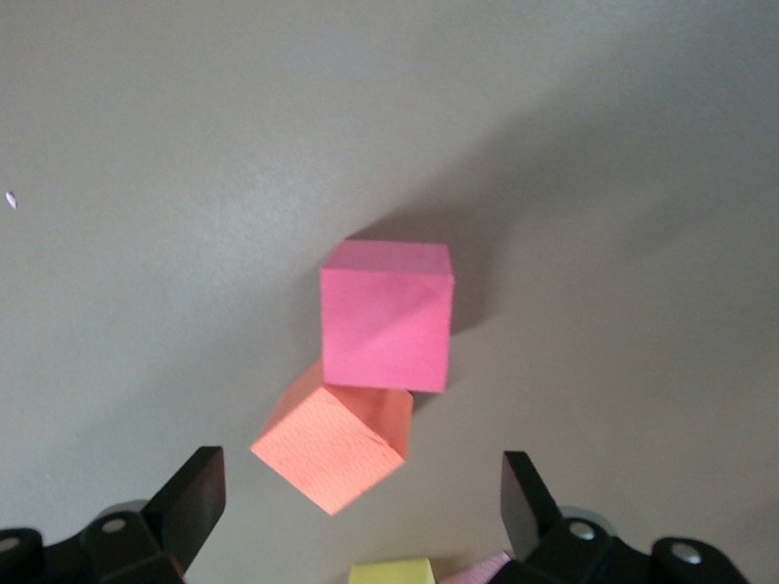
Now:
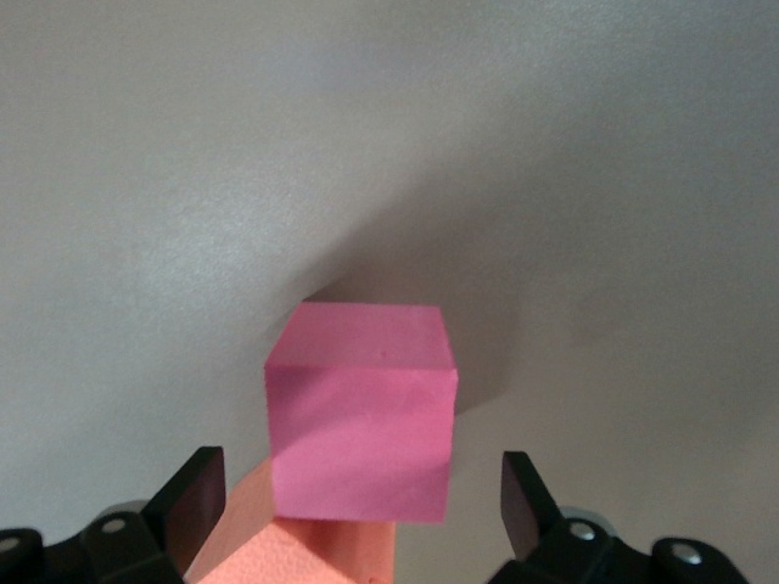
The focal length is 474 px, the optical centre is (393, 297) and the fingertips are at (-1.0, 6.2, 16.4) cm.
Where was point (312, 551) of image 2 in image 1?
[349, 410]
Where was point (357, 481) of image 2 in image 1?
[382, 357]
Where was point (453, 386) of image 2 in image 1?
[450, 286]
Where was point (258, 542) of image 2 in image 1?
[312, 401]
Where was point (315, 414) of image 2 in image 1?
[355, 306]
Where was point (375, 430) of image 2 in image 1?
[396, 319]
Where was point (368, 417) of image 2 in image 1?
[391, 309]
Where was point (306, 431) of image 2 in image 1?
[348, 318]
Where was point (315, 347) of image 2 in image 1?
[355, 262]
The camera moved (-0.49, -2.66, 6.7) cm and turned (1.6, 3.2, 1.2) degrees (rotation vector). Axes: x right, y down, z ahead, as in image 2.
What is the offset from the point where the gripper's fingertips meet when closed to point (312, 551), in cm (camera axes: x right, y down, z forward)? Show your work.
Same point in image 1: (349, 410)
Lens distortion: small
With the camera's turn undone = (349, 410) rotated by (-1.6, -3.2, -1.2) degrees = (324, 426)
Disparity in y = 426 - 551 = -125 px
Pixels from centre = 426 - 297 = 129 px
Depth = (focal length * move down - pixels from centre * move ahead) / disparity = (474 * (-2.66) - 129 * 6.7) / (-125) = (-1260.84 - 864.3) / (-125) = -2125.14 / (-125) = 17.0 cm
Right of the camera = (x - centre x) * depth / focal length = (312 - 393) * 17.0 / 474 = -2.9 cm
Down from the camera = (y - centre y) * depth / focal length = (551 - 297) * 17.0 / 474 = 9.1 cm
Offset = (right, down, depth) - fingertips = (-2.9, 9.1, 17.0) - (-1.0, 6.2, 16.4) = (-1.9, 2.9, 0.6) cm
Would the fingertips close on that exact spot? no
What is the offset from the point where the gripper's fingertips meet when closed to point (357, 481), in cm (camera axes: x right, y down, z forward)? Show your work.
Same point in image 1: (382, 357)
Lens distortion: small
With the camera's turn undone = (382, 357) rotated by (-1.6, -3.2, -1.2) degrees = (357, 371)
Disparity in y = 371 - 481 = -110 px
Pixels from centre = 371 - 297 = 74 px
Depth = (focal length * move down - pixels from centre * move ahead) / disparity = (474 * (-2.66) - 74 * 6.7) / (-110) = (-1260.84 - 495.8) / (-110) = -1756.64 / (-110) = 16.0 cm
Right of the camera = (x - centre x) * depth / focal length = (357 - 393) * 16.0 / 474 = -1.2 cm
Down from the camera = (y - centre y) * depth / focal length = (481 - 297) * 16.0 / 474 = 6.2 cm
Offset = (right, down, depth) - fingertips = (-1.2, 6.2, 16.0) - (-1.0, 6.2, 16.4) = (-0.2, 0.0, -0.4) cm
Would the fingertips close on that exact spot? yes
